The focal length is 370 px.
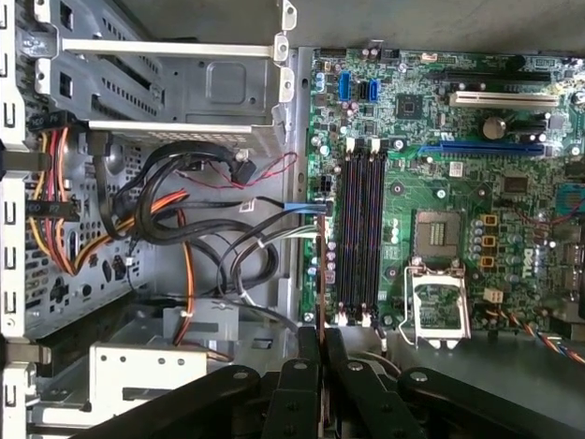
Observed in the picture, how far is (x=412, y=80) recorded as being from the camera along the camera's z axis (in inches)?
12.60

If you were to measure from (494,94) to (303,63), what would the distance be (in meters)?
0.163

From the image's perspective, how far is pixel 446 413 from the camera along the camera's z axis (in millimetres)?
94

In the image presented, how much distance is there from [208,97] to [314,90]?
0.096 m

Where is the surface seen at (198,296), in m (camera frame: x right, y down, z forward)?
(-0.073, 0.060, 0.289)

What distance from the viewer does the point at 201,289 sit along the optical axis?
33.6 centimetres

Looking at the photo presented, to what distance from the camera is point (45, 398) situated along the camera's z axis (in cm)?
19.5

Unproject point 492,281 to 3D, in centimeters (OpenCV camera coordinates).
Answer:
(17.9, 5.5, 32.8)

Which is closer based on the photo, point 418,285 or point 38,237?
point 38,237

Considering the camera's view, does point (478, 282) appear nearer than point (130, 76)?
No

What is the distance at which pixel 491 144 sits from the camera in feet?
1.052

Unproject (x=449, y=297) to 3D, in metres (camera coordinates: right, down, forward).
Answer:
(0.140, 0.069, 0.328)

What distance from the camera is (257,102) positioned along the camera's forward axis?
336 mm

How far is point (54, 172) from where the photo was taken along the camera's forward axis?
0.188 m

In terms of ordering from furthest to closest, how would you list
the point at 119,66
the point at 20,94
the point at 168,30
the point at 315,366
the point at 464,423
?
the point at 168,30 > the point at 119,66 > the point at 20,94 > the point at 315,366 > the point at 464,423

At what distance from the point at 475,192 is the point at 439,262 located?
69 mm

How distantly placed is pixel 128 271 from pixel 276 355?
14.5 centimetres

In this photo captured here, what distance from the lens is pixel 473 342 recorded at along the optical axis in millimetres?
320

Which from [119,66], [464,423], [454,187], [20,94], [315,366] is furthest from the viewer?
[454,187]

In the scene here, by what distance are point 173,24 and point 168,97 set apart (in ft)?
0.213

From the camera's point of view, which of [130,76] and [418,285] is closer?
[130,76]

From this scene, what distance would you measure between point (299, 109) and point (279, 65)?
0.484 feet

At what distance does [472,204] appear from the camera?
326mm
